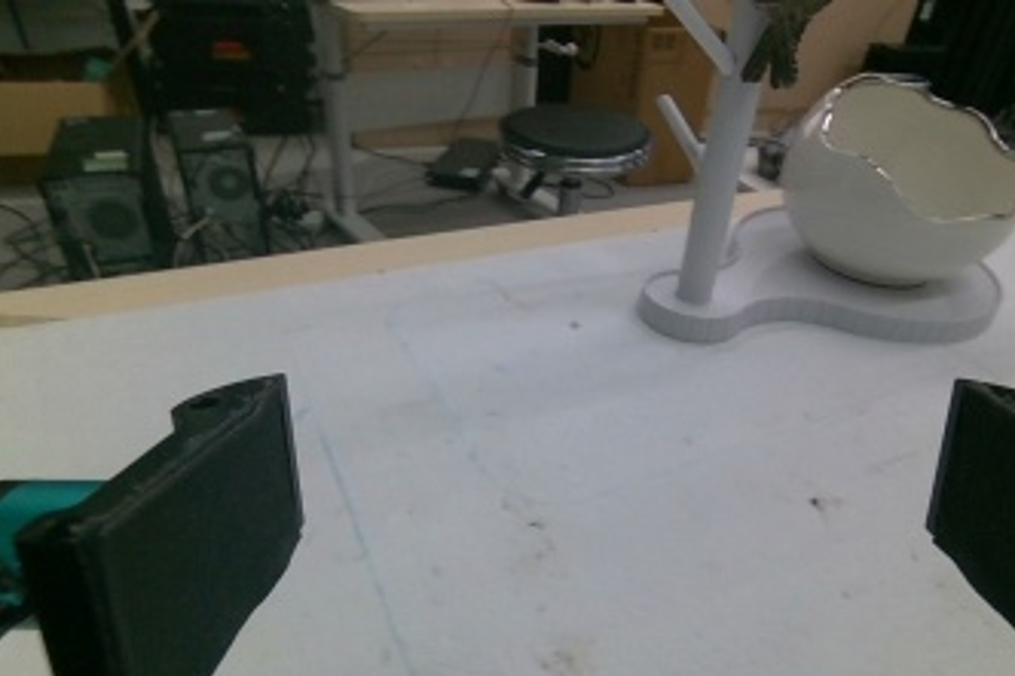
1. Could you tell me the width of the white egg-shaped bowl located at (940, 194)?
roughly 5.0 in
